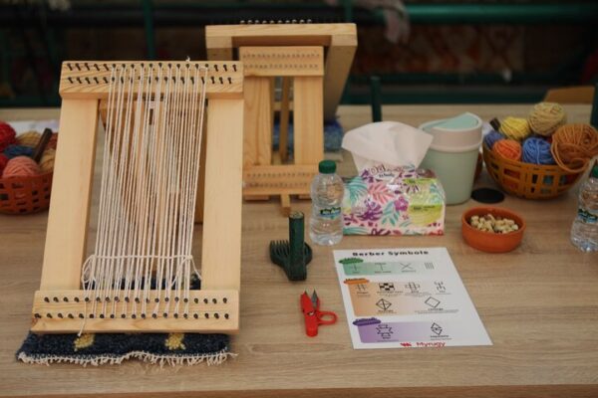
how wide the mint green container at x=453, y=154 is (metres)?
0.11 m.
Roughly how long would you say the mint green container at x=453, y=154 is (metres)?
0.18 m.
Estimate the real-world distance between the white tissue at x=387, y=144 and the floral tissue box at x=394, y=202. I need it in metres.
0.14 m.
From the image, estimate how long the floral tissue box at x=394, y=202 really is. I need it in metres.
0.20 m.
